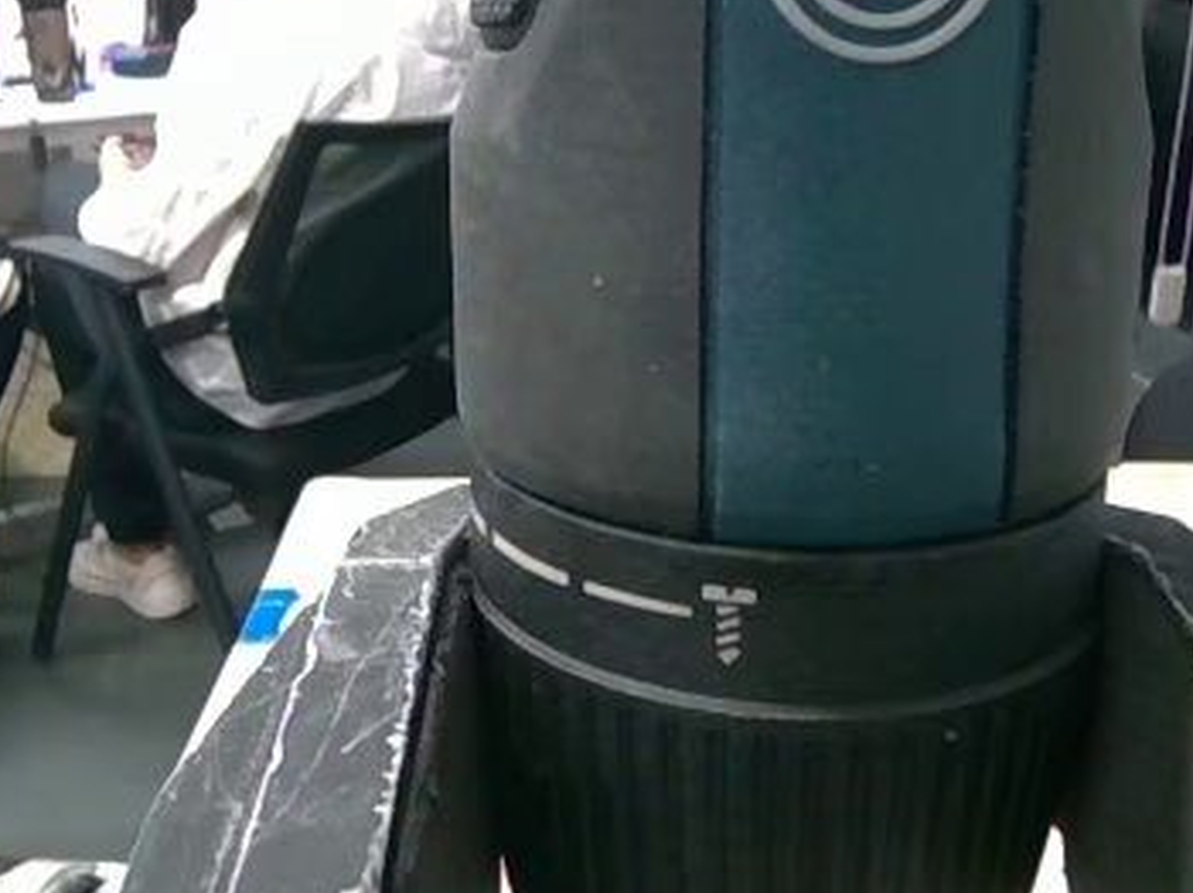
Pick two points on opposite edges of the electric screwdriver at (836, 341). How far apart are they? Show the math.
True size ≈ 3.7 cm
Edges: (458, 335), (1126, 347)
Size in the image = √((1126 - 458)² + (347 - 335)²) = 668 px
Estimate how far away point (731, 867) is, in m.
0.075
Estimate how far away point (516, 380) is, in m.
0.072
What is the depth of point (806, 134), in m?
0.065
